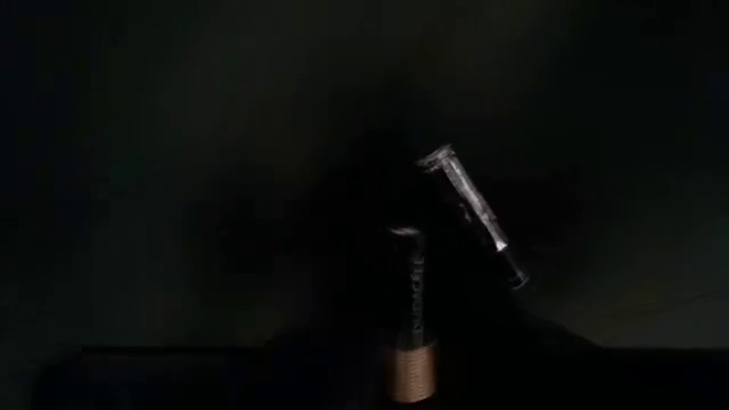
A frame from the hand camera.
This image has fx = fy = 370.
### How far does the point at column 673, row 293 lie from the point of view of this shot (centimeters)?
10.7 centimeters

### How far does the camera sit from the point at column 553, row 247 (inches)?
4.1 inches

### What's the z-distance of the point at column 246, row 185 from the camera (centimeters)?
10.1 centimeters

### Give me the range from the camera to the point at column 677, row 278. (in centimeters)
10.6 centimeters

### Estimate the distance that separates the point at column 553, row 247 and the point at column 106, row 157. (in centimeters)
12.6 centimeters

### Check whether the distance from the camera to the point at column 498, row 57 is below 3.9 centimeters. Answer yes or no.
no

